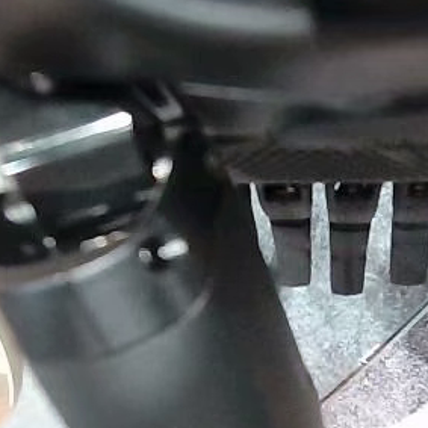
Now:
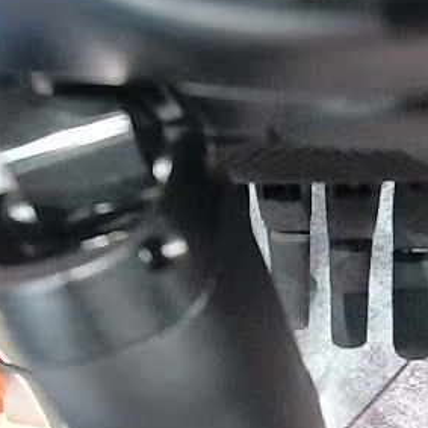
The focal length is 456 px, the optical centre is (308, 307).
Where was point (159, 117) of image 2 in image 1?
on the gripper
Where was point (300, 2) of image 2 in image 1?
on the gripper
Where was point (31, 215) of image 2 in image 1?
on the gripper
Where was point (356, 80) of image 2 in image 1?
on the gripper
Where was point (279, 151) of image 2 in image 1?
on the gripper
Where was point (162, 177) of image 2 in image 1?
on the gripper
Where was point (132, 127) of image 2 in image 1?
on the gripper
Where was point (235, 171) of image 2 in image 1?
on the gripper
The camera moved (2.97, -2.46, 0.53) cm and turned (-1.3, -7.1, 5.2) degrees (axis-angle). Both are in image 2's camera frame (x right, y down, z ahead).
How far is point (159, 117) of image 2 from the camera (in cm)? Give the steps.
In image 1: it moves with the camera, so can't triangulate
Estimated depth ≈ 5.1 cm
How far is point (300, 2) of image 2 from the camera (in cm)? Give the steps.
In image 1: it moves with the camera, so can't triangulate
Estimated depth ≈ 4.0 cm
